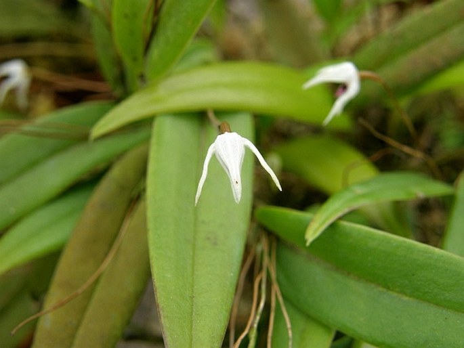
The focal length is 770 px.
### Length of the straight line joining the thin brown root @ [87, 283] and the thick succulent leaf @ [225, 94]?
2.0 inches

